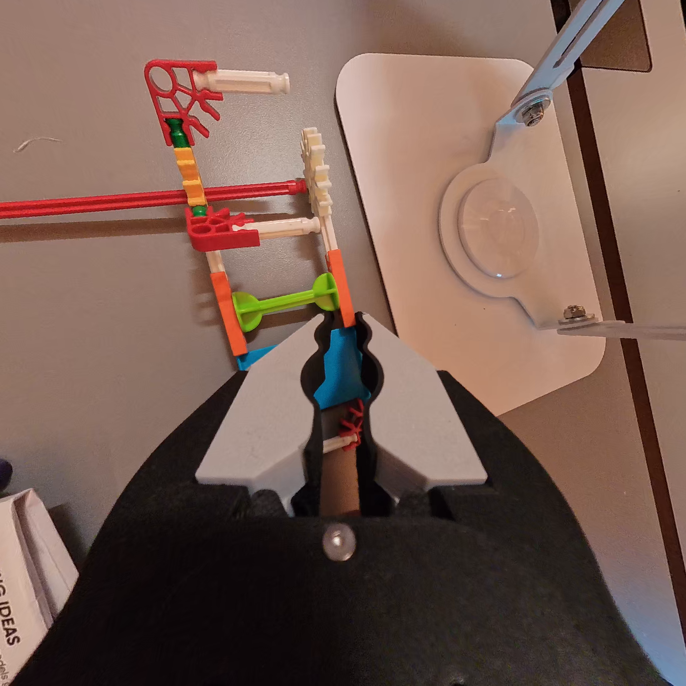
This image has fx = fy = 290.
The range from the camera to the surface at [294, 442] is 7.1 cm.
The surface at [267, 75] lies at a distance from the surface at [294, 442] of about 12.4 cm.
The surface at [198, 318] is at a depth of 13.7 cm.
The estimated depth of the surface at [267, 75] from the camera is 10.1 cm.
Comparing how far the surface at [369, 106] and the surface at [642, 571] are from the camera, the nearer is the surface at [369, 106].
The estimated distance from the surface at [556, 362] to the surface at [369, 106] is 20.4 cm.
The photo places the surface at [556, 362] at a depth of 20.1 cm.
